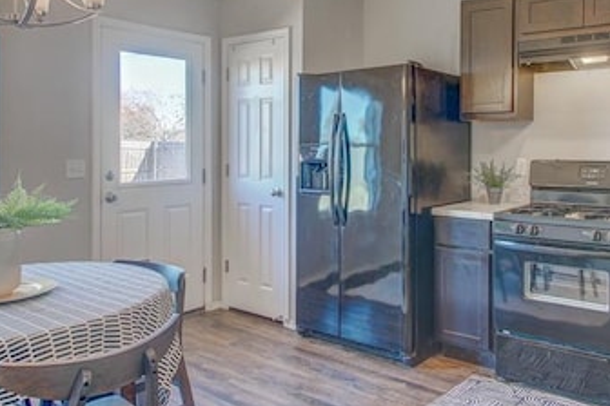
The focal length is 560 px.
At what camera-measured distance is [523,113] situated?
338 cm

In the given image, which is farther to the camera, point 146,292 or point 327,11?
point 327,11

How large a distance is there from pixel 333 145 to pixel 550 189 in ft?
4.63

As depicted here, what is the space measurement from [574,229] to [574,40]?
1055 millimetres

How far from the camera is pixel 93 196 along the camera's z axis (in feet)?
12.9

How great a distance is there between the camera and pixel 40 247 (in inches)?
146

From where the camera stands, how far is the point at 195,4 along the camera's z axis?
170 inches

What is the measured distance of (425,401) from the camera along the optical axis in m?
3.00

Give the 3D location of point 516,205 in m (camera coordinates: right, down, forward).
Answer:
(1.34, 0.01, 3.47)

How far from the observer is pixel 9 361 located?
1.72 meters

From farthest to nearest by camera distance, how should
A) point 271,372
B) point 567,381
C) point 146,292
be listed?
point 271,372 > point 567,381 > point 146,292

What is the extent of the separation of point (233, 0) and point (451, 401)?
3.25 m

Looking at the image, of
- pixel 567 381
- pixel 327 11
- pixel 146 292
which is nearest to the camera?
pixel 146 292

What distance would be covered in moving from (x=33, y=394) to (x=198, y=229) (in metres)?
3.03

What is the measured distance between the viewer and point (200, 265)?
4.57m

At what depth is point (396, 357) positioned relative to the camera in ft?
11.5

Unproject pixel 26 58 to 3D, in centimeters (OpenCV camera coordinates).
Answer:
(-169, -90, 353)

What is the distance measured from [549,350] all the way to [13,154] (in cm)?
326

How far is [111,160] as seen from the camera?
13.1 ft

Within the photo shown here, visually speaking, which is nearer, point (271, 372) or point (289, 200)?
point (271, 372)

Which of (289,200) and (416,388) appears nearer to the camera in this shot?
(416,388)

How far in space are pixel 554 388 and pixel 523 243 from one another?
766mm

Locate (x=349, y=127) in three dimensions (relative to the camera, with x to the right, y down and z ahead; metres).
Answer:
(0.29, -0.49, 3.55)
